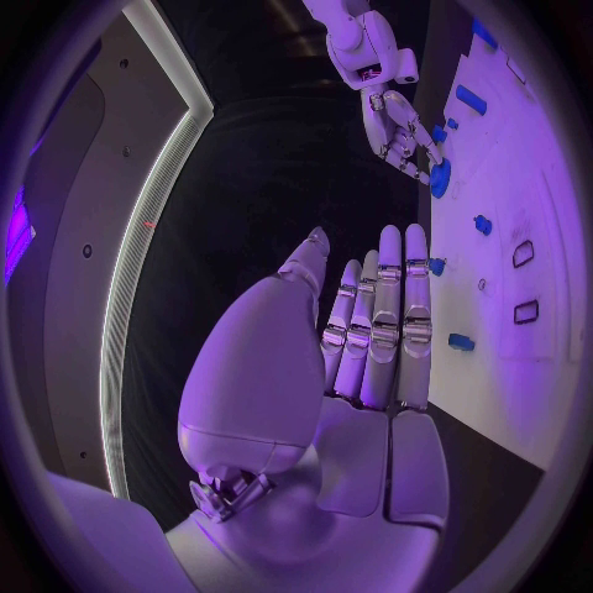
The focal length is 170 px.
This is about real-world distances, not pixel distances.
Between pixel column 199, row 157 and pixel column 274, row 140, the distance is 61.3 centimeters.
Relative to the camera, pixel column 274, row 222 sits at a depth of 68.1 centimeters.
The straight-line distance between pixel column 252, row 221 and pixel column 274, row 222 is 11.1 centimeters.
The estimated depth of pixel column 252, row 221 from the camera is 70.9 centimeters.
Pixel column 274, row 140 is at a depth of 75.8 centimeters.
